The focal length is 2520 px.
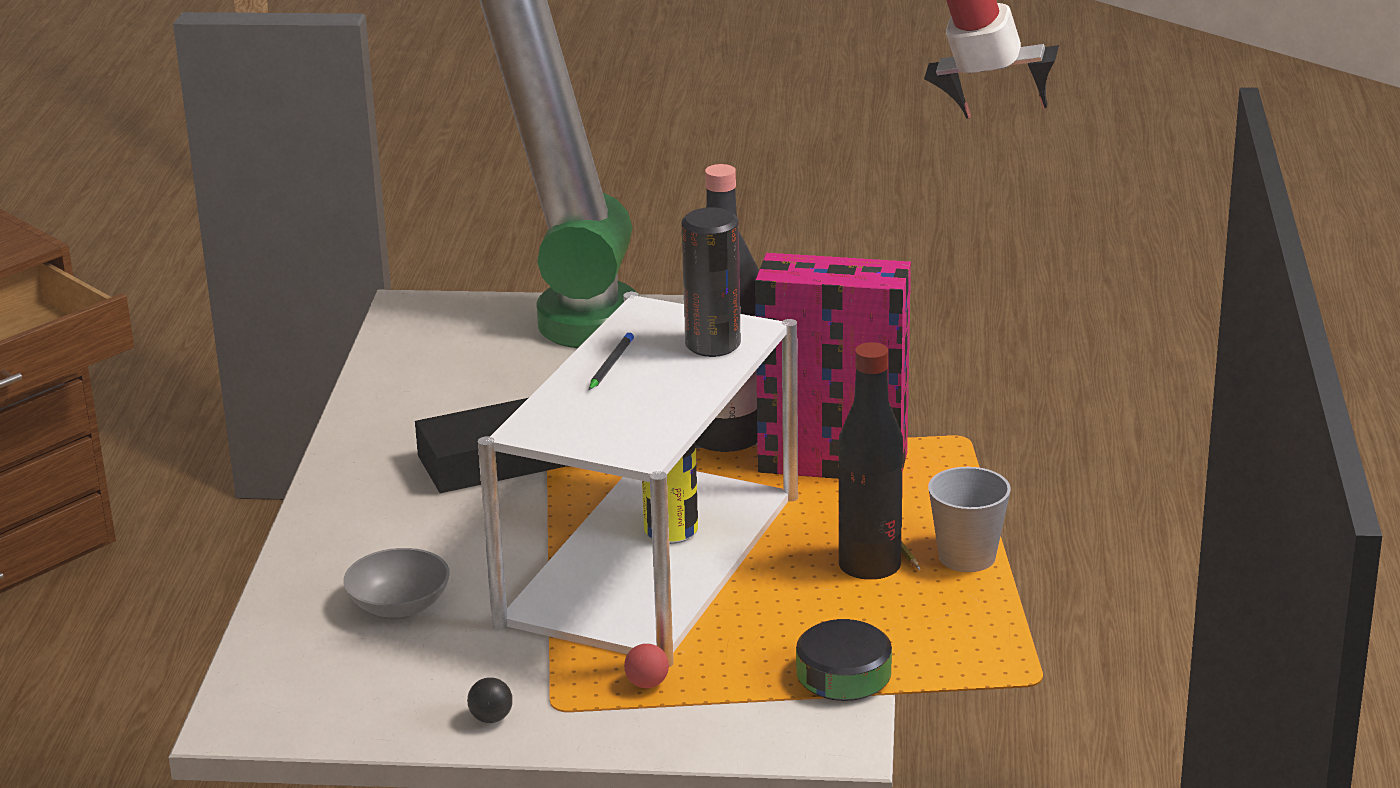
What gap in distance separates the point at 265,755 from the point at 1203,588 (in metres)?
1.29

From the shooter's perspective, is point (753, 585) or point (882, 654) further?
point (753, 585)

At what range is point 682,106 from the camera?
227.33 inches

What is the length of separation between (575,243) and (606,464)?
2.008 ft

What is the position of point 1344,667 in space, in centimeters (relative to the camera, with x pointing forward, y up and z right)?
(202.1, -21.9, 51.6)

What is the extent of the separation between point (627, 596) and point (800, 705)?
22.6 cm

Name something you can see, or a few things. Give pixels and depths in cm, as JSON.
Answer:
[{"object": "cup", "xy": [968, 516], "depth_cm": 236.1}, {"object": "box", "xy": [825, 349], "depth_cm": 249.1}]

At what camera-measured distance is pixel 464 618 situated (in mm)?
2358

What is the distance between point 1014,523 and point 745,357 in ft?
6.13

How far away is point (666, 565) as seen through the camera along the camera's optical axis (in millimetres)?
2226

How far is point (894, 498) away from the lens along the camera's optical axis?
7.750 ft

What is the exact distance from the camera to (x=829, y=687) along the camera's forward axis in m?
2.22

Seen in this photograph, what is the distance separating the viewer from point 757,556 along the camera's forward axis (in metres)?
2.44

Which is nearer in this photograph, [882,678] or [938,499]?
[882,678]

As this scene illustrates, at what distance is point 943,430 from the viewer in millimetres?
4440

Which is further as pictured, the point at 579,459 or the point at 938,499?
the point at 938,499

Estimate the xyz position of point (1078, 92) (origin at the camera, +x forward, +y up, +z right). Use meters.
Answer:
(5.790, 0.692, 0.869)

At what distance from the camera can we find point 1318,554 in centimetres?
214.6
